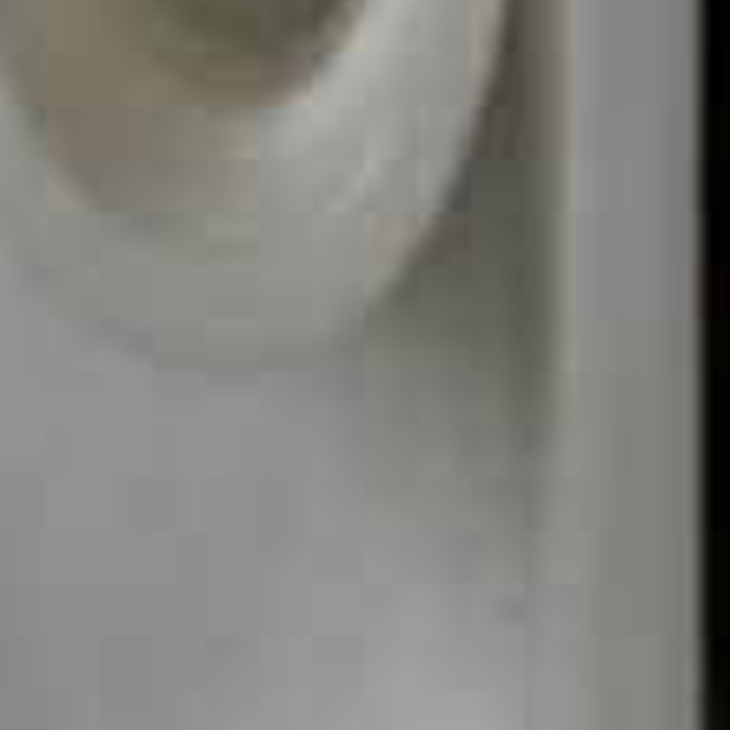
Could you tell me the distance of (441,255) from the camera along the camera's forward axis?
0.300 ft

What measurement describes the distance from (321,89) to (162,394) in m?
0.023

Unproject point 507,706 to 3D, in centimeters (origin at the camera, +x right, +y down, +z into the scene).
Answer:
(1.4, 1.8, 10.0)

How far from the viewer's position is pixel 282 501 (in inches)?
3.73

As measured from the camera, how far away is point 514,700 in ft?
0.328

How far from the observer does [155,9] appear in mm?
87

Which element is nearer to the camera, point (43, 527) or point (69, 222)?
point (69, 222)

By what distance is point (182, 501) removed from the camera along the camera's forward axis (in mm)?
95

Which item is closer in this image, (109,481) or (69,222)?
(69,222)

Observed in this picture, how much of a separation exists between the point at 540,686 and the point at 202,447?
3.4 centimetres

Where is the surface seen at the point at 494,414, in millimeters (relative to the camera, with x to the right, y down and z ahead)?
(12, 3, 94)

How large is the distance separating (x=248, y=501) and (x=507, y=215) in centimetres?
2.7

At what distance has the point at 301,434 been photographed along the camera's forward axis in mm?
94

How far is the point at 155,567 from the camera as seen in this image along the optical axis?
9.6 centimetres

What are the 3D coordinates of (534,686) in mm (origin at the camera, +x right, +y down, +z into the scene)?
(16, 17, 100)

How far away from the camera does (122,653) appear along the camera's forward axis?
9.8 cm

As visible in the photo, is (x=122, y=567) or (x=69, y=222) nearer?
(x=69, y=222)

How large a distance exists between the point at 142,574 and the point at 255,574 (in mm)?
10

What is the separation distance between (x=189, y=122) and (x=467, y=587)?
0.035 m

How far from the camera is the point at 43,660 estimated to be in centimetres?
9.8
